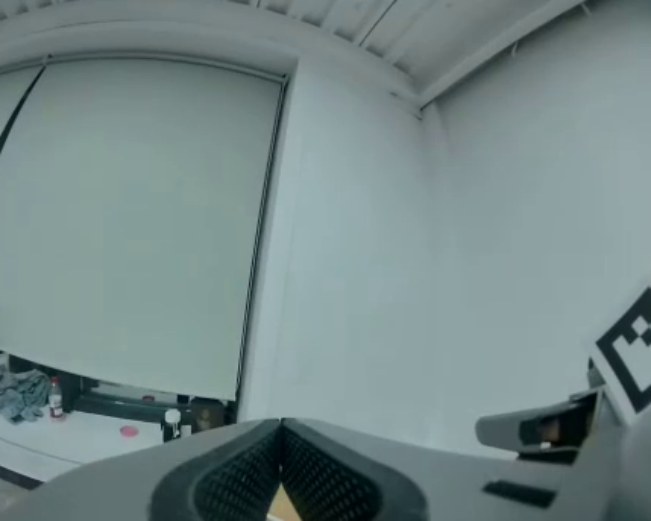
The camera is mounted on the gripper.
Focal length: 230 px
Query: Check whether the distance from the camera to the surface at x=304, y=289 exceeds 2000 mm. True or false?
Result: false
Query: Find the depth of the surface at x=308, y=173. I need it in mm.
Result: Depth: 1123 mm.
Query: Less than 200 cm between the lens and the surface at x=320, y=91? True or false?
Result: true
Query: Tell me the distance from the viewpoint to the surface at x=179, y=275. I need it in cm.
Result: I'd estimate 90.4 cm.
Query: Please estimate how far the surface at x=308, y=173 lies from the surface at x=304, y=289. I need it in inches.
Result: They're about 22.3 in apart.
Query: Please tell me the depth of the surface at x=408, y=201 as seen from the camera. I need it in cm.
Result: The depth is 141.8 cm.
